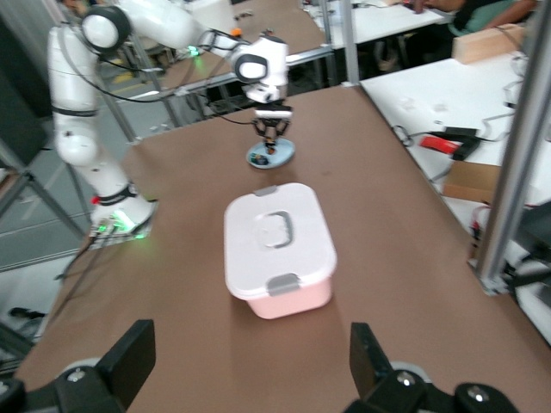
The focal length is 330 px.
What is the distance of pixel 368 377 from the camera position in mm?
120

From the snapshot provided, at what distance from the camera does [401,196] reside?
38.82 inches

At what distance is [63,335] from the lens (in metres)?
0.91

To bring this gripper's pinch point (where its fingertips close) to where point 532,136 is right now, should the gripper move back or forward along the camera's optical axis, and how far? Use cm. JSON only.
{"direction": "forward", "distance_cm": 28.6}

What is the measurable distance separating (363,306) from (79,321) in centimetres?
77.6

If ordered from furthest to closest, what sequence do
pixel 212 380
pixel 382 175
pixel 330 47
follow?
pixel 330 47
pixel 382 175
pixel 212 380

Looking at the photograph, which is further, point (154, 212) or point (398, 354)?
point (154, 212)

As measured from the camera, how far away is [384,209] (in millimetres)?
965

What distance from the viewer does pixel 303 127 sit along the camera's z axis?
4.690ft

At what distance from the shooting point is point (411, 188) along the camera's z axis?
1.00 meters

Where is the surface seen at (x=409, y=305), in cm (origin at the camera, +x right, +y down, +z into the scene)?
(29.1, 21.7, 73.3)

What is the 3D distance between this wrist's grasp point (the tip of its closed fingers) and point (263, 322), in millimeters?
658

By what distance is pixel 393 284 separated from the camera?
2.560 ft

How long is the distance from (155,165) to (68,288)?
2.121 ft

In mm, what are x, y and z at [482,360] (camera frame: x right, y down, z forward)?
(386, 287, 621)

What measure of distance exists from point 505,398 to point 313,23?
3.03 m

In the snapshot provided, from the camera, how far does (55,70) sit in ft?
2.65

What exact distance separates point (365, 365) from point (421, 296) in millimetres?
696

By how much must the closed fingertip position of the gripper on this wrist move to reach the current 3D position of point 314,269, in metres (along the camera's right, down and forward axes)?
(0.086, 0.065, 0.509)

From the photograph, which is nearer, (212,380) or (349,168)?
(212,380)

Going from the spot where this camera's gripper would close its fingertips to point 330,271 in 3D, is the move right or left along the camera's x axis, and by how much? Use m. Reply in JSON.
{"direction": "right", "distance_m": 0.117}

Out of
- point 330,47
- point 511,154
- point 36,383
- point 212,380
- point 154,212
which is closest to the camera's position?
point 511,154

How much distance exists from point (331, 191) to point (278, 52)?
0.45 metres

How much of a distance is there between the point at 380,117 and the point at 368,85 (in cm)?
33.9

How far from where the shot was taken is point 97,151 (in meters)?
0.94

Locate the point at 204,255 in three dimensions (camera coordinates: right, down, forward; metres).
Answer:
(-0.219, 0.144, 0.998)

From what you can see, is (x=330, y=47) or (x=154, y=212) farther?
(x=330, y=47)
